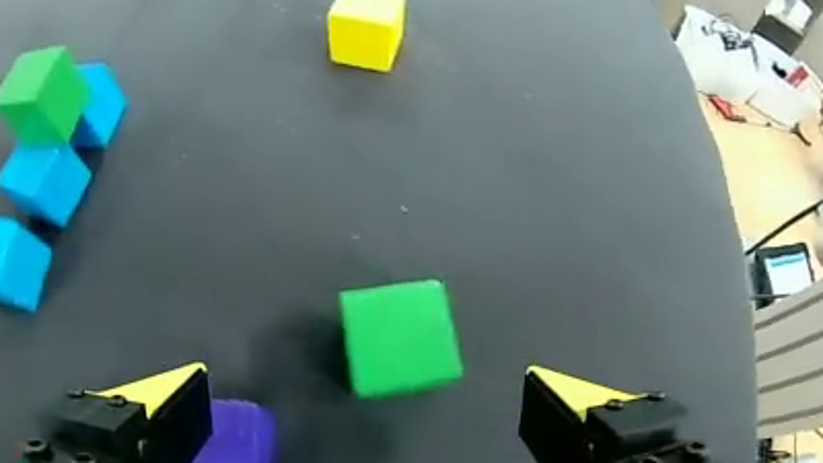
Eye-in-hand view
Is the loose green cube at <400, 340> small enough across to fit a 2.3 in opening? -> yes
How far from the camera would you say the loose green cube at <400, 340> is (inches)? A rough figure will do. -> 5 in
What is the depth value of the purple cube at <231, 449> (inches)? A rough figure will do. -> 4 in
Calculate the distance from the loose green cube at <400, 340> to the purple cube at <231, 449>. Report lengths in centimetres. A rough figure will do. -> 6 cm
